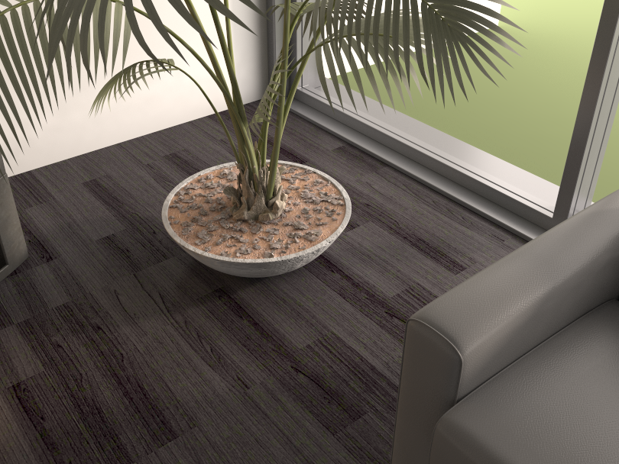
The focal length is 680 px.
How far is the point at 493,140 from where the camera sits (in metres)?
3.04

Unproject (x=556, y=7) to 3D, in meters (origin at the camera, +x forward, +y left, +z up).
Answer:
(4.71, -1.74, 1.59)

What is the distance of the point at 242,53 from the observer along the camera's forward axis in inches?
126

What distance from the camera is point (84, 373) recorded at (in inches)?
73.9

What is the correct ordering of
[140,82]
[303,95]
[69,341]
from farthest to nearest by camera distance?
[303,95] → [140,82] → [69,341]

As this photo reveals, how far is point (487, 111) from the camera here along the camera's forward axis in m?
3.28

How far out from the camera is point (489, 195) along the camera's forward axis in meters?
2.57

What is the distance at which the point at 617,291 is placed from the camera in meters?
1.59

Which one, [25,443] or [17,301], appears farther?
[17,301]

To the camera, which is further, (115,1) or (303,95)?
(303,95)

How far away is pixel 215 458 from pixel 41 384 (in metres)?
0.55

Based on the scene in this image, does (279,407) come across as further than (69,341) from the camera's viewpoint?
No

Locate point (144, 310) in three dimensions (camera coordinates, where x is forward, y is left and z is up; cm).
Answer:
(209, 51, -24)

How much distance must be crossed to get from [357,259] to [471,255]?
0.39m

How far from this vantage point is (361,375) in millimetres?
1877

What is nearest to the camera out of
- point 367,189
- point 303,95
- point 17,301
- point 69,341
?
point 69,341

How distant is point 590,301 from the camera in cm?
150

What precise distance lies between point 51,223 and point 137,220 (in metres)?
0.31

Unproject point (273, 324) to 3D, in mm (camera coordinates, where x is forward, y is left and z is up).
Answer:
(2040, 109, -277)

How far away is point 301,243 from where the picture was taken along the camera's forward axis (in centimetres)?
207

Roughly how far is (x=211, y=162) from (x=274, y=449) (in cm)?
147

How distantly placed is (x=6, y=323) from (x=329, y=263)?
1.02 meters

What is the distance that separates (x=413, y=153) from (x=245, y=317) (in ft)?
3.74
